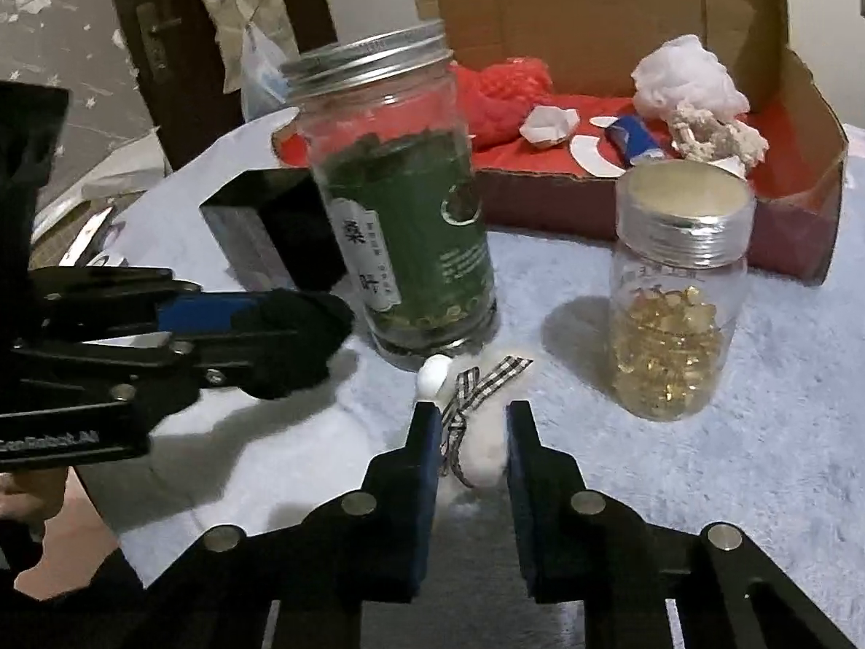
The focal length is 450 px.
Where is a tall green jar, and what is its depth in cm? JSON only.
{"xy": [381, 123], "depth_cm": 12.4}
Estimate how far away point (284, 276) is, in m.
0.223
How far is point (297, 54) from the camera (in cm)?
133.5
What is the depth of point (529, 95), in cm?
36.9
